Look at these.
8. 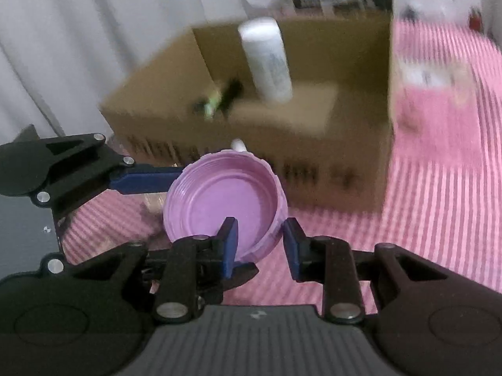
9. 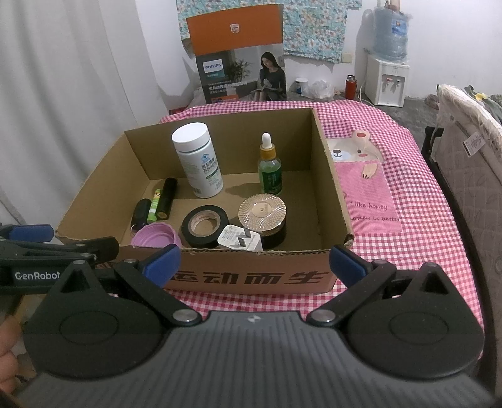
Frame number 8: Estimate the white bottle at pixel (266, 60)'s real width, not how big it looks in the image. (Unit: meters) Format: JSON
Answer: {"estimate_m": 0.052}
